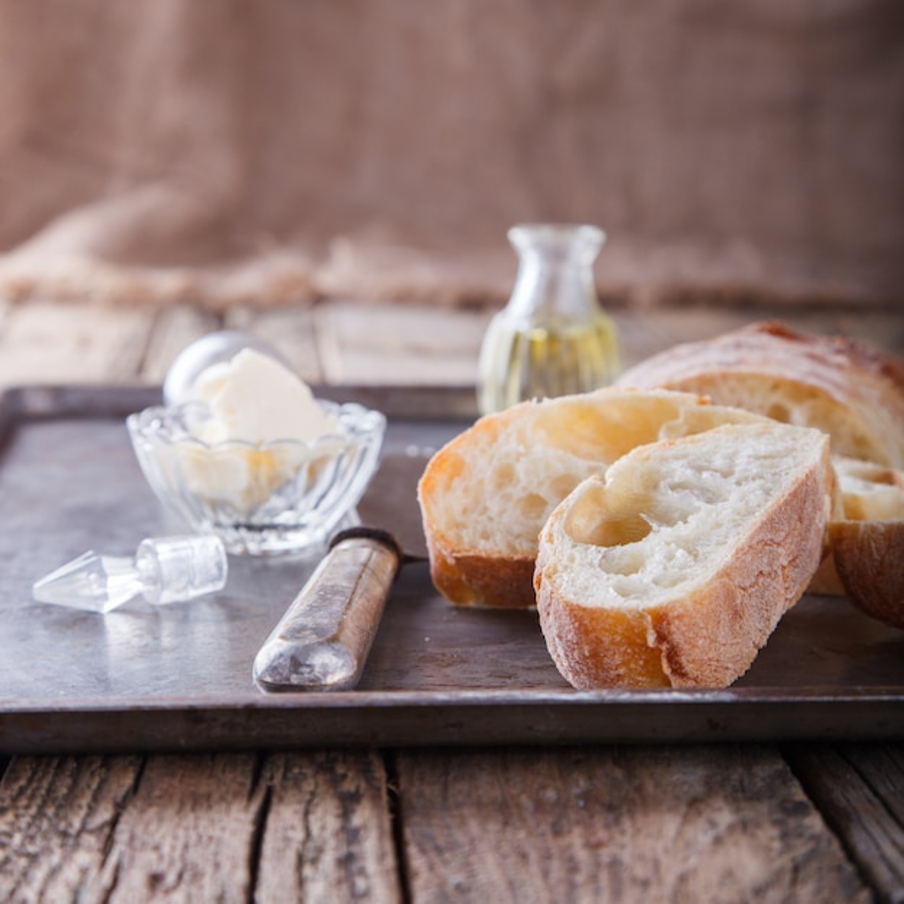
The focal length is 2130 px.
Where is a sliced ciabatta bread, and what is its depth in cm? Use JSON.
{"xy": [533, 481], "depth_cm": 75.0}
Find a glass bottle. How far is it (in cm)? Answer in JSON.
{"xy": [549, 321], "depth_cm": 100.0}
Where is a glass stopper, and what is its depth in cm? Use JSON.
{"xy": [139, 575], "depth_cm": 74.3}
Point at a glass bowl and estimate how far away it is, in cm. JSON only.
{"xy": [259, 477], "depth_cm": 80.2}
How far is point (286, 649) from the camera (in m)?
0.652
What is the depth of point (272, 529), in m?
0.811
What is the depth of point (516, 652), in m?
0.705
